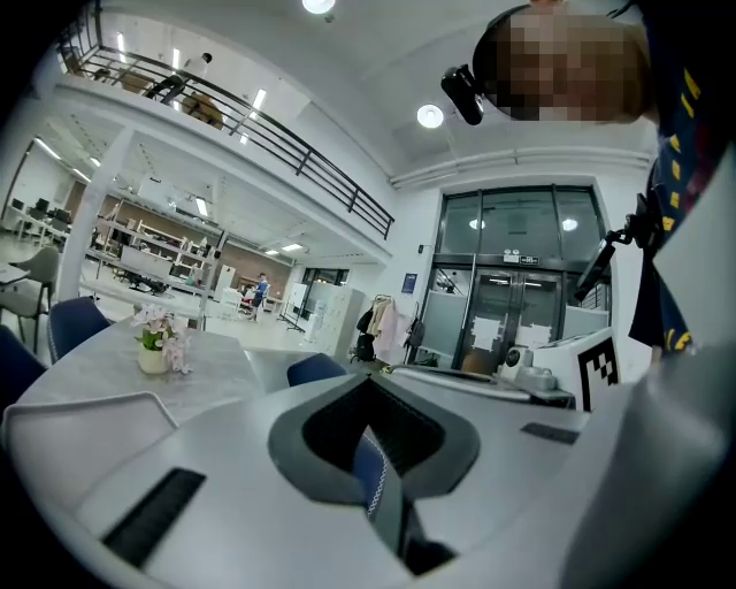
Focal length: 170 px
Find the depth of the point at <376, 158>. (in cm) 386.9 cm.
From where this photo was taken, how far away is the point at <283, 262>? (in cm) 598.2 cm.
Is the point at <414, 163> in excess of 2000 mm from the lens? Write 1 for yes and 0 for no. 1
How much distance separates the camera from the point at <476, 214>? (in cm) 343.1 cm.
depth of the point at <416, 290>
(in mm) 3618 mm.
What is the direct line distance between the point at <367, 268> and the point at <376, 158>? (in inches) 118.4 in.
